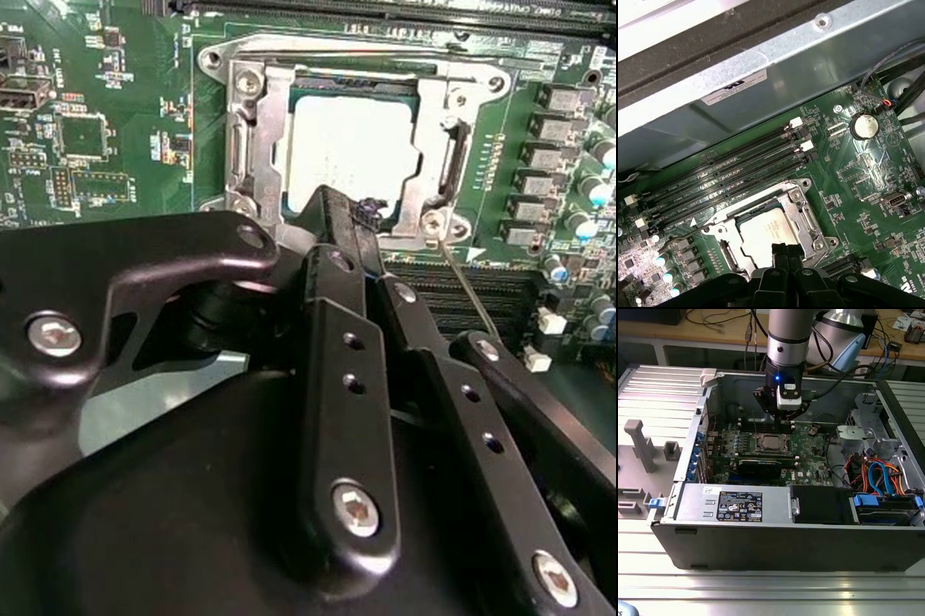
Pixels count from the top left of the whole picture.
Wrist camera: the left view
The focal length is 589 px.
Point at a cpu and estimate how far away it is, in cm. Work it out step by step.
Pixel: (350, 149)
Endpoints: (291, 152), (417, 160)
Size in the image = √((417 − 291)² + (160 − 152)²) = 126 px
Physical size ≈ 4.3 cm
Distance = focal length × physical size / size in the image = 589 × 4.3 / 126 = 20.1 cm
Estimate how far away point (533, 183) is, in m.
0.207
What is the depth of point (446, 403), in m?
0.089
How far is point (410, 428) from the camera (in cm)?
9.0
